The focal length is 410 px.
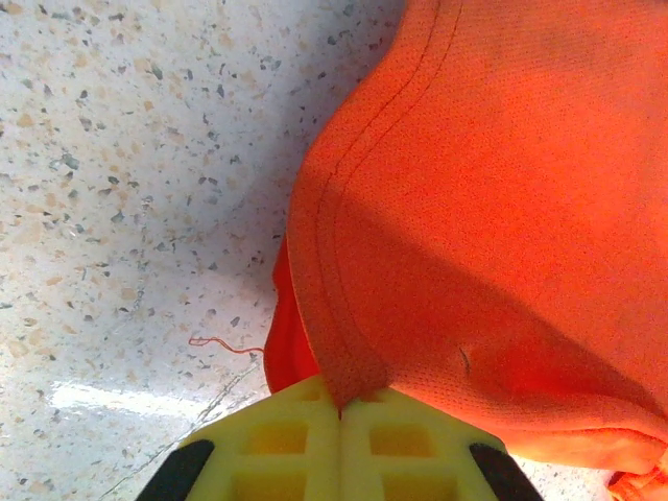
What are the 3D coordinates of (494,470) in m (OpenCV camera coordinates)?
(0.022, 0.030, 0.056)

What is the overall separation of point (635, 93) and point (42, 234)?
0.828 ft

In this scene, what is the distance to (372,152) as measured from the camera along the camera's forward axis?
0.460 ft

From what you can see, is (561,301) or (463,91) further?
(561,301)

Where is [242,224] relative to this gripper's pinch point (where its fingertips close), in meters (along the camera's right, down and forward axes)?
(-0.030, -0.042, 0.036)

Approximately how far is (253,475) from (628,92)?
0.234 meters

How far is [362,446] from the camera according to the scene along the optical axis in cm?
6.2

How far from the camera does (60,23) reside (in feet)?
0.316

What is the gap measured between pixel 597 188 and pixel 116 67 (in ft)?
0.727

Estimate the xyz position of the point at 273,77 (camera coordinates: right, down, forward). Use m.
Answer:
(-0.018, -0.053, 0.124)

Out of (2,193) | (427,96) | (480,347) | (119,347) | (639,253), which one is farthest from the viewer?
(639,253)

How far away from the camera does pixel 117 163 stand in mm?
108

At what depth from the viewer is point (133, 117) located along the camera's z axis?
0.354ft

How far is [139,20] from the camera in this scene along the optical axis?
0.104 metres

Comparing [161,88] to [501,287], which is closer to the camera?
[161,88]

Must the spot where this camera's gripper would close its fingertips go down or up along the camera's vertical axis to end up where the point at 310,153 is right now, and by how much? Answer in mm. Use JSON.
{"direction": "up", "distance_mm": 63}

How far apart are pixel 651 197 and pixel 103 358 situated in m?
0.283

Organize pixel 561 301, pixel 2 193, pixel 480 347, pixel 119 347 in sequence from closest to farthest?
pixel 2 193
pixel 119 347
pixel 480 347
pixel 561 301

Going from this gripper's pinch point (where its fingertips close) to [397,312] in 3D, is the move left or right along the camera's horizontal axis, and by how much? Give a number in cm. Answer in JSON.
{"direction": "right", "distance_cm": 2.1}

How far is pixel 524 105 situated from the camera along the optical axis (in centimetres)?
17.0

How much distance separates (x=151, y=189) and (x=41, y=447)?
8.0cm

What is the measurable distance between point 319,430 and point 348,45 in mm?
117

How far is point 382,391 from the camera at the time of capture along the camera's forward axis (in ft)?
0.263

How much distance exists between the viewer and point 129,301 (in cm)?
11.8

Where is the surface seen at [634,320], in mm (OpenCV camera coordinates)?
(188, 45, 252)

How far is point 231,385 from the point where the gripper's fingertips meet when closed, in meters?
0.061

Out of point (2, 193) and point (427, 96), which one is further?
point (427, 96)
